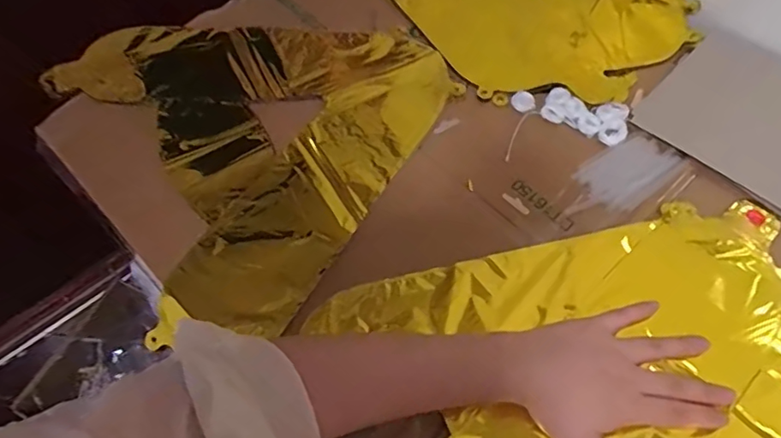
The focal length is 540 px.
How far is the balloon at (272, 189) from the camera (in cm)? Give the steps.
Edge pixels: (42, 87), (464, 87)
Physical size ≈ 40.8 cm
Apparent size = 464 − 42 = 422 px
Depth = focal length × physical size ÷ apparent size = 540 × 40.8 ÷ 422 = 52.2 cm
